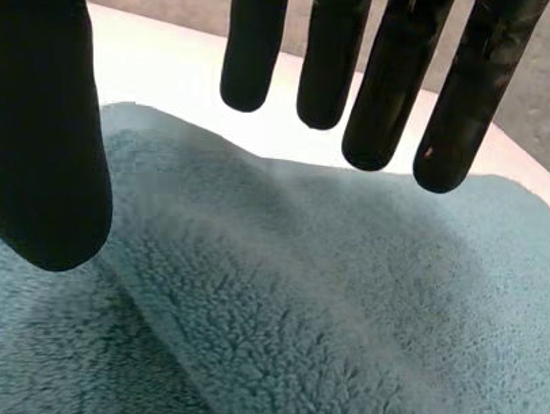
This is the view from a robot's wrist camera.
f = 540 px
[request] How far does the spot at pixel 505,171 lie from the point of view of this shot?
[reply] Its depth is about 41.5 cm.
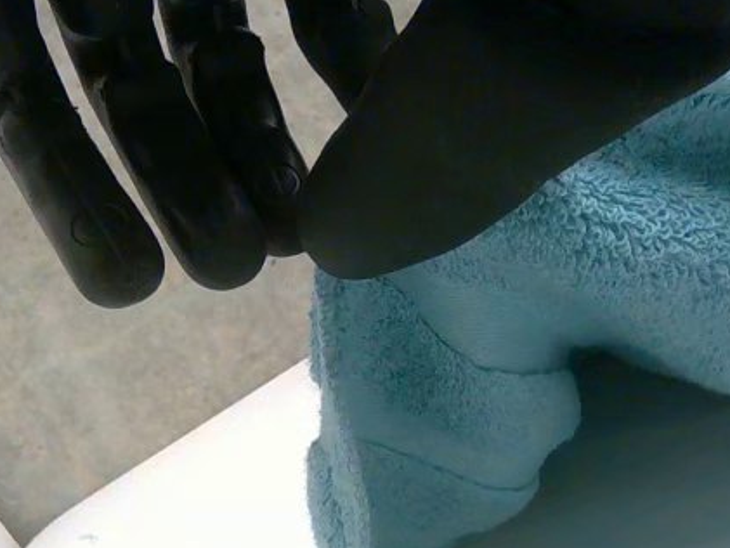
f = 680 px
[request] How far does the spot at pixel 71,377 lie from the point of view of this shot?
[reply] Its depth is about 62.7 cm.
